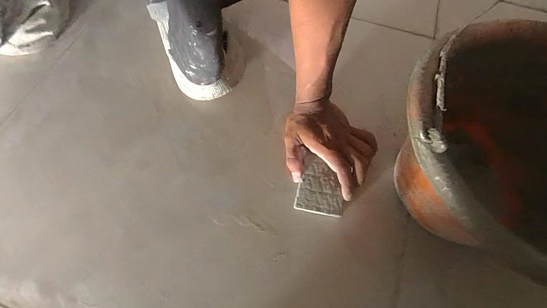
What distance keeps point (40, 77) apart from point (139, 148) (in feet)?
0.732

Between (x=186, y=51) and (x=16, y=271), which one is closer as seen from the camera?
(x=186, y=51)

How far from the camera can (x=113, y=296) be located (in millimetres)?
301

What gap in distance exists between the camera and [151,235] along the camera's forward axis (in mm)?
330

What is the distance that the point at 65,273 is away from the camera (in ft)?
1.025

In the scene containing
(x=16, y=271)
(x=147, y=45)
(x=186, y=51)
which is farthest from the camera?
(x=147, y=45)

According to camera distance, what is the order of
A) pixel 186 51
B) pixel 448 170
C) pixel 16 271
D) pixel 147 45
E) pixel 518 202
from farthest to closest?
pixel 147 45, pixel 518 202, pixel 16 271, pixel 186 51, pixel 448 170

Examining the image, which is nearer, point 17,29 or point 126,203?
point 126,203

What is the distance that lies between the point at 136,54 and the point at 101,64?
0.056 metres

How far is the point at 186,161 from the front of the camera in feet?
1.224

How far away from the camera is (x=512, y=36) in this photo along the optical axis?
1.464 ft

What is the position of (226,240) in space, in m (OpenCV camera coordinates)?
(-0.060, 0.109, 0.332)

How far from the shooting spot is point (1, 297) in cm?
29.8

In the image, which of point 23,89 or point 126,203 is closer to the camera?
point 126,203

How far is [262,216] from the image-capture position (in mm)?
343

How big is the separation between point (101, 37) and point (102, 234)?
1.116 feet

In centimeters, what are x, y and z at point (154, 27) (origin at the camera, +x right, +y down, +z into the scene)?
(-22.0, -23.3, 48.2)

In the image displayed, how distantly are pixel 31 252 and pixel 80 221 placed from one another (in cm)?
6.2

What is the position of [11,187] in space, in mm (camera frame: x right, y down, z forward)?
(-353, 45, 352)

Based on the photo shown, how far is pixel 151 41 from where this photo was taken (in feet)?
1.528

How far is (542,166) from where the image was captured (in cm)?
36.4

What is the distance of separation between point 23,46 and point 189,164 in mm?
339
